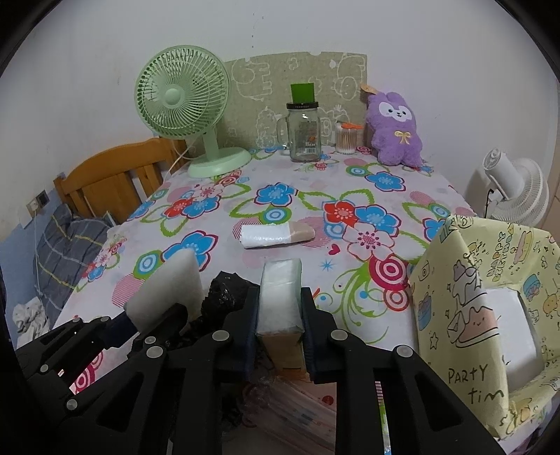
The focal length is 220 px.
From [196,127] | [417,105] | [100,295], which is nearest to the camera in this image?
[100,295]

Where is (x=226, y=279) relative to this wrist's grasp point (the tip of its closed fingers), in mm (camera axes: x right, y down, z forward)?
(-38, -9, 19)

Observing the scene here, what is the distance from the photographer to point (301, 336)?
9.3cm

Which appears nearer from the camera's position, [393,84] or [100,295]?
[100,295]

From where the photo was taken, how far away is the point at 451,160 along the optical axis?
1.705 ft

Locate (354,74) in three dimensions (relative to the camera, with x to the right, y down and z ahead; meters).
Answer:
(0.204, -0.448, 0.427)

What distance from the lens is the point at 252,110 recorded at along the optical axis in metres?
0.536

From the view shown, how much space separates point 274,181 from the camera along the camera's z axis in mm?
417

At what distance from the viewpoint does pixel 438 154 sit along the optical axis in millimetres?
521

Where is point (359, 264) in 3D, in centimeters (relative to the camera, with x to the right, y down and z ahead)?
(9.3, 2.8, 23.5)

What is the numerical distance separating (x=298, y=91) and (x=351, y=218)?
31.0cm

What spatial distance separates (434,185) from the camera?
0.360 meters

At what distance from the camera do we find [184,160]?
0.620 m

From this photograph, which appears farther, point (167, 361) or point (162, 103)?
point (162, 103)

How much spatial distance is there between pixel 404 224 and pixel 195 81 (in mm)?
440

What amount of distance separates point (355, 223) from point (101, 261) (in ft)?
1.413

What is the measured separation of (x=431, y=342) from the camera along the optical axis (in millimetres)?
120

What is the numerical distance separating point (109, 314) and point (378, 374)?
0.989 ft

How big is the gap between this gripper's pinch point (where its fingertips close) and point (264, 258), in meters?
0.132

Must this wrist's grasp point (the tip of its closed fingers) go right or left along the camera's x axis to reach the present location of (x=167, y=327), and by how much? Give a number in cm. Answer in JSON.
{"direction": "left", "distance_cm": 6.7}

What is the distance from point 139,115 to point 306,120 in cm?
38.2

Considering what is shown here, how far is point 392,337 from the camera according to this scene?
6.40 inches

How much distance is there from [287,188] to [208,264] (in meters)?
0.204

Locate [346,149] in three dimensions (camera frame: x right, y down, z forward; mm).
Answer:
(178, -235, 507)

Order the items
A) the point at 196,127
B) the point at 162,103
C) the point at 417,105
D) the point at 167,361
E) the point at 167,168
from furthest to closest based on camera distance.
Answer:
1. the point at 167,168
2. the point at 417,105
3. the point at 196,127
4. the point at 162,103
5. the point at 167,361

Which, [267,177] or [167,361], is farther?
[267,177]

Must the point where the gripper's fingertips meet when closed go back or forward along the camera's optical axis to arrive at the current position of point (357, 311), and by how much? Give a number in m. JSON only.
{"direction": "forward", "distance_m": 0.061}
